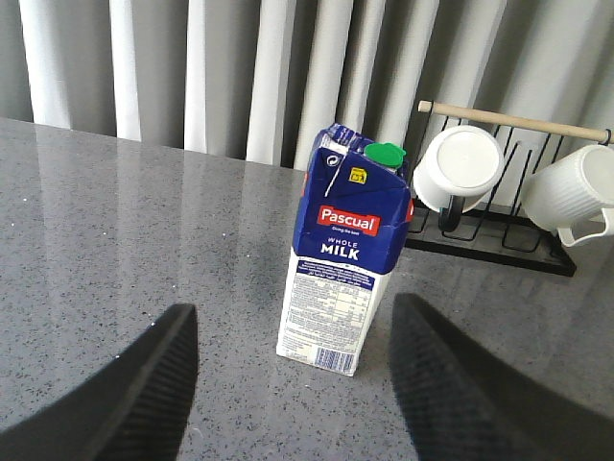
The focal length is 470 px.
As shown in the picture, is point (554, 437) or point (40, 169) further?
point (40, 169)

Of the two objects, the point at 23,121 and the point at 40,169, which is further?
the point at 23,121

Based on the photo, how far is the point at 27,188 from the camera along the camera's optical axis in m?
0.616

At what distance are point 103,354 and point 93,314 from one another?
0.176ft

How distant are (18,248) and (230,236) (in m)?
0.228

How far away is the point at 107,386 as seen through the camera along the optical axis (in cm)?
7.7

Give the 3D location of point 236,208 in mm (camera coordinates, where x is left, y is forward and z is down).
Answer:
(99, 655, 0)

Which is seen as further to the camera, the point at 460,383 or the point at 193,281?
the point at 193,281

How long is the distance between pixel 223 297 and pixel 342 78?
41.8 cm

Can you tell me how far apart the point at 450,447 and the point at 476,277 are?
0.547 m

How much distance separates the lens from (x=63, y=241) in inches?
20.79

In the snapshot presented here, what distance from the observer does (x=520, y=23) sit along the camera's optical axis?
27.07 inches

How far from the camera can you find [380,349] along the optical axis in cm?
45.3

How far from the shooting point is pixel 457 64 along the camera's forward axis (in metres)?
0.705

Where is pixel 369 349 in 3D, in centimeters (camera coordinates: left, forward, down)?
(-6.0, 45.1, 13.4)

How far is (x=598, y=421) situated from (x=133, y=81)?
80.3cm

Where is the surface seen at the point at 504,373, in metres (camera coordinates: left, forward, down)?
(-0.033, 0.080, 0.028)

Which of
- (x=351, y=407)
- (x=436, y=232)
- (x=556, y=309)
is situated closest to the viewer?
(x=351, y=407)

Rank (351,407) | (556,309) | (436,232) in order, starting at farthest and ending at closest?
(436,232)
(556,309)
(351,407)

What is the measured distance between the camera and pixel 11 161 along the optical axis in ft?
2.213

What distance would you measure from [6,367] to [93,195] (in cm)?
29.6

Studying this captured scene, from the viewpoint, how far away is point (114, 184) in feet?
2.171

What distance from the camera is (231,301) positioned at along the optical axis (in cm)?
48.1
